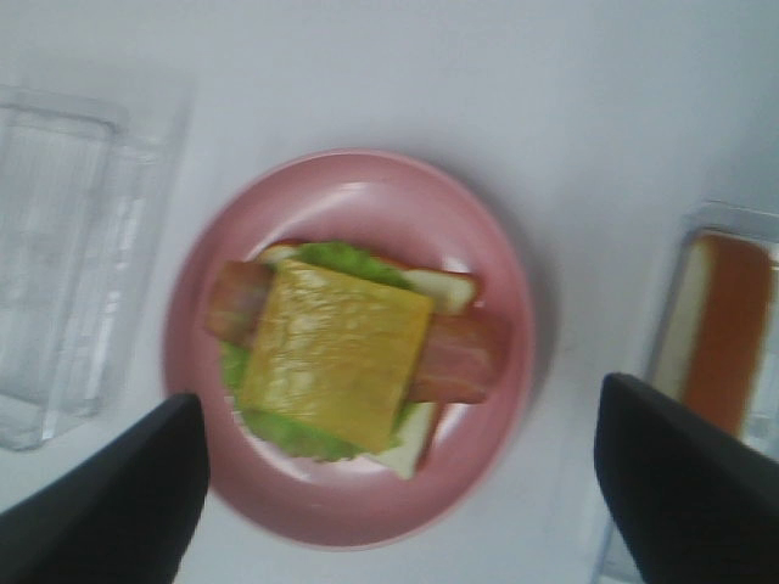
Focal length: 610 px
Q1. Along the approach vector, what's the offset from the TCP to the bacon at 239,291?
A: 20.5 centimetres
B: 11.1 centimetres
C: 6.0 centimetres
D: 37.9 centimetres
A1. A

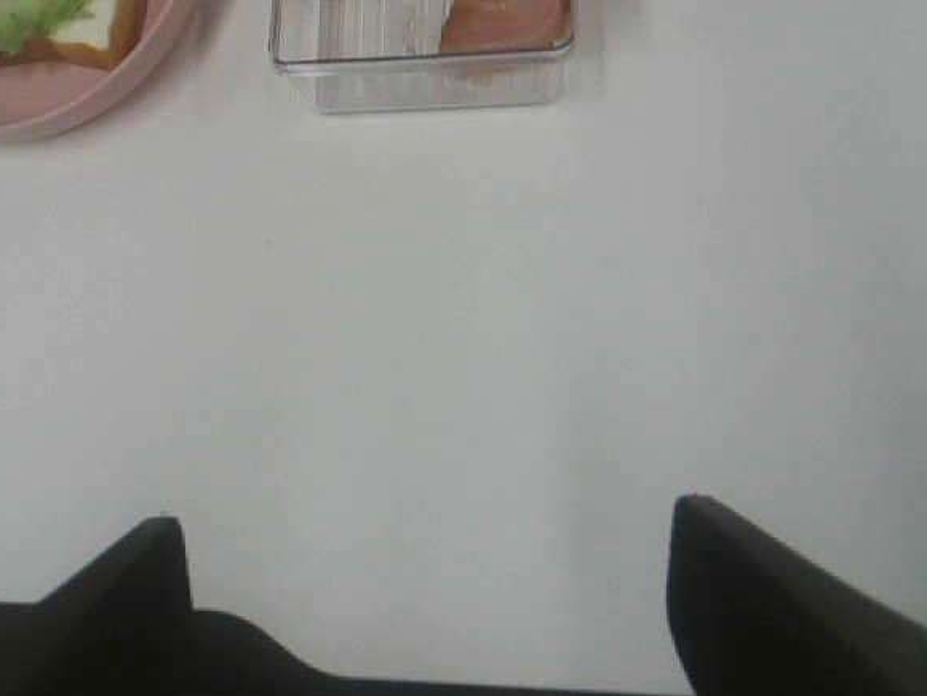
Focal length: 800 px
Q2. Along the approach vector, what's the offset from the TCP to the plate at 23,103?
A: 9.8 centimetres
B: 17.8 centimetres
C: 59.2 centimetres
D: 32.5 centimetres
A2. D

